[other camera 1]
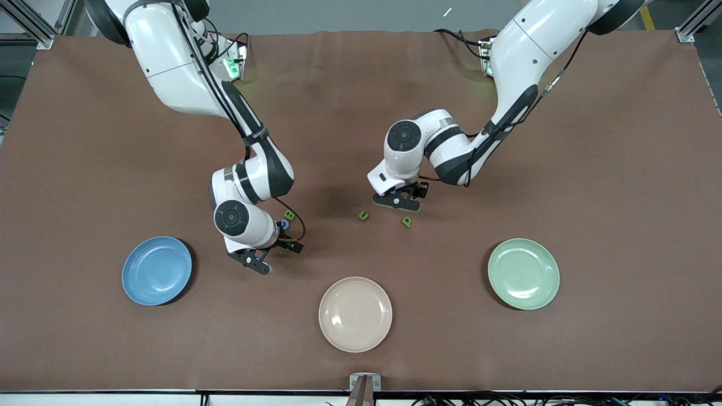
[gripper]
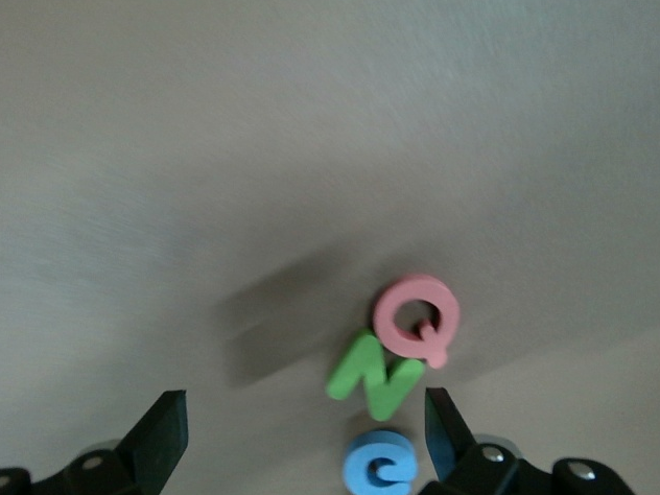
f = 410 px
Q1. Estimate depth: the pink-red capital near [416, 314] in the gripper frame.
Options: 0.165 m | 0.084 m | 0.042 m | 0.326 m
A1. 0.165 m

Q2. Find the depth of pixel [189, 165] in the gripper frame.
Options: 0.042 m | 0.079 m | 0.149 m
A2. 0.149 m

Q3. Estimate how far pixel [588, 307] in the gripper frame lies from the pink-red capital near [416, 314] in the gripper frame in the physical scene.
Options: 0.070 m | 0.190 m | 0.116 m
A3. 0.070 m

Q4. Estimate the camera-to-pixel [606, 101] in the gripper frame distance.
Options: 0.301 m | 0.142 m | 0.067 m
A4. 0.142 m

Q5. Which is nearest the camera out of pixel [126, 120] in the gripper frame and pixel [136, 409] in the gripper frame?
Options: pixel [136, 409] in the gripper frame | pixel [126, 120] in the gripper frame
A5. pixel [126, 120] in the gripper frame

